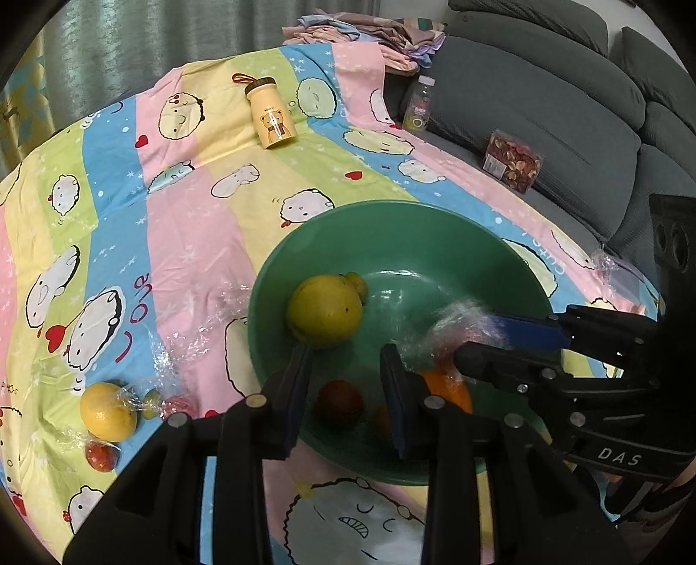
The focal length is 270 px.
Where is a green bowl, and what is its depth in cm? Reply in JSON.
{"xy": [435, 243], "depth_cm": 22.9}
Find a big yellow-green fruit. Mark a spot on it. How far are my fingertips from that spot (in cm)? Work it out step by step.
Where the fingertips would meet: at (348, 353), depth ≈ 13.1 cm
Big yellow-green fruit: at (324, 311), depth ≈ 17.7 cm
Ahead = object depth − fingertip depth = 17.7 − 13.1 = 4.6 cm
Right of the fingertips ≈ -1.6 cm
Down from the fingertips ≈ -1.7 cm
Total distance = √(ahead² + right² + down²) = √(4.6² + (-1.6)² + (-1.7)²) = 5.2 cm
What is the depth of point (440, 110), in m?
0.542
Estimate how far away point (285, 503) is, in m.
0.128
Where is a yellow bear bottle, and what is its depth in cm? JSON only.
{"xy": [270, 115], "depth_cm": 39.0}
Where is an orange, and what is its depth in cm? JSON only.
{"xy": [448, 384], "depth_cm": 13.7}
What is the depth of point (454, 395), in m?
0.132
